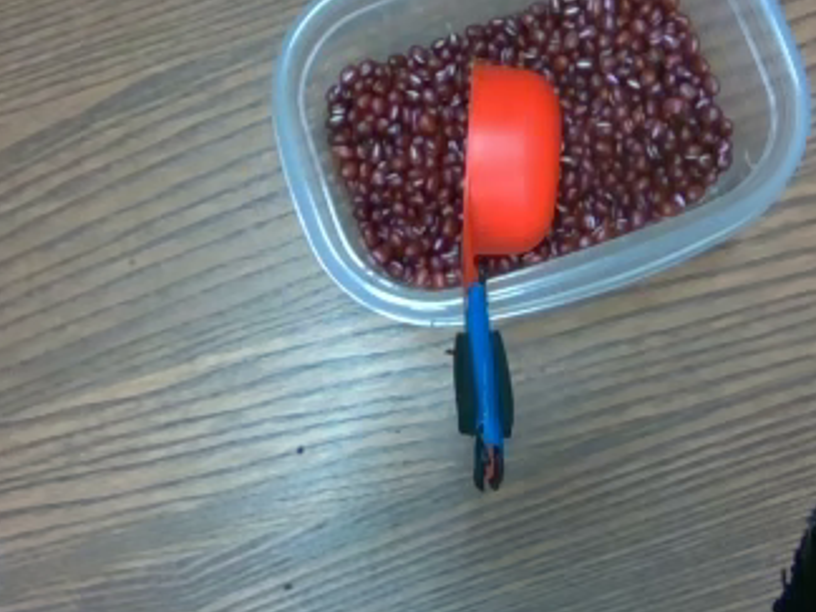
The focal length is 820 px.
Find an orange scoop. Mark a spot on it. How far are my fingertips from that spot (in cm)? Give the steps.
Where the fingertips would meet: pixel (394, 563), depth ~ 9.5 cm
Orange scoop: pixel (512, 137), depth ~ 25.0 cm
Ahead = object depth - fingertip depth = 25.0 - 9.5 = 15.5 cm
Right of the fingertips ~ 3.6 cm
Down from the fingertips ~ -7.3 cm
Total distance = sqrt(ahead**2 + right**2 + down**2) = sqrt(15.5**2 + 3.6**2 + (-7.3)**2) = 17.5 cm
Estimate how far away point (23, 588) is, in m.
0.32
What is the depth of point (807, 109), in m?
0.24
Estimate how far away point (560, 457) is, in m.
0.31
